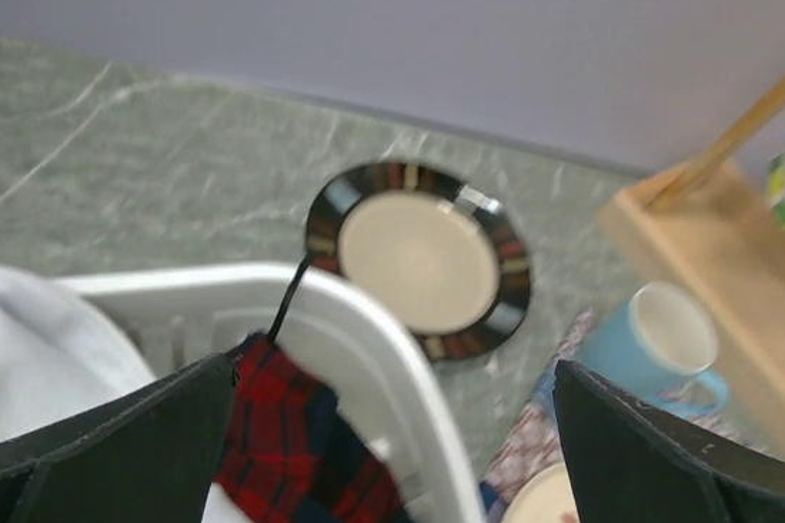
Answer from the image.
Input: Suppose the robot wants the blue mug to leave its view as fast as possible. Should it rotate the camera left or right?
Output: left
Input: Should a planner that only sees the left half of the picture be able to grasp the blue mug?
Output: no
Input: Would rotating the camera to the right push the white cloth at pixel 43,357 further from the centre of view?
Output: yes
